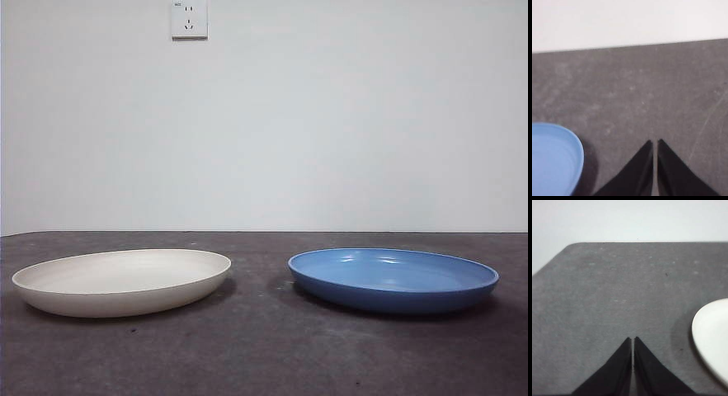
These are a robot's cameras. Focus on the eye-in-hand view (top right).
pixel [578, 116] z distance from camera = 0.408 metres
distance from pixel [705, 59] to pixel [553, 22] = 0.435 metres
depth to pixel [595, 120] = 0.392 metres
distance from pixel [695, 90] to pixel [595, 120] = 0.194 metres
